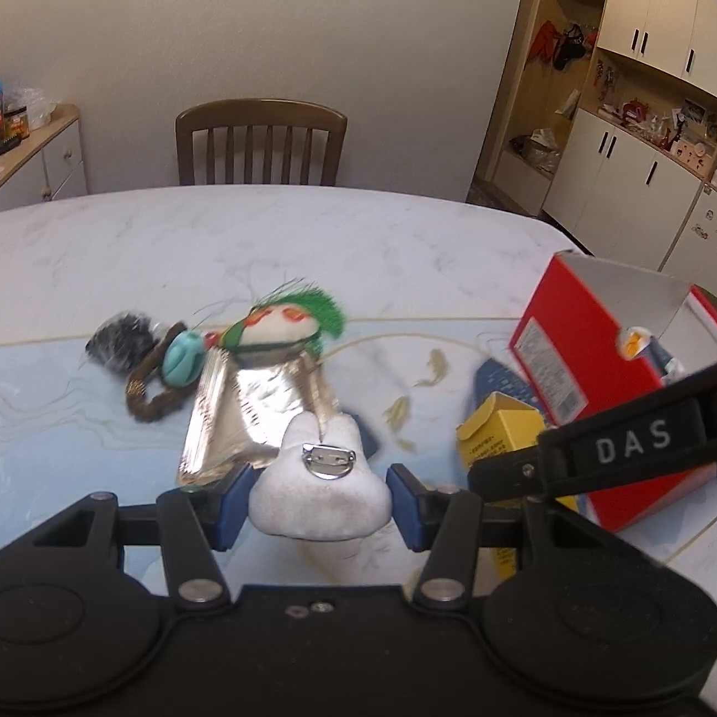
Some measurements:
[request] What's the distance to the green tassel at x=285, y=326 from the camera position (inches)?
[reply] Close to 10.8 inches.
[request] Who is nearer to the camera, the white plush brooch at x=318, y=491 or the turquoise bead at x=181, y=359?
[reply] It looks like the white plush brooch is nearer.
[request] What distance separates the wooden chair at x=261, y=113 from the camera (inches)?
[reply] The depth is 35.6 inches.
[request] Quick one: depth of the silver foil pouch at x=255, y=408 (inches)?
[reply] The depth is 9.6 inches.
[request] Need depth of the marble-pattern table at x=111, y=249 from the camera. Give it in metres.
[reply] 0.400 metres.
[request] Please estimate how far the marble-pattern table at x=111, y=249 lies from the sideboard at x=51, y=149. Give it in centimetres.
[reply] ~61.7 centimetres
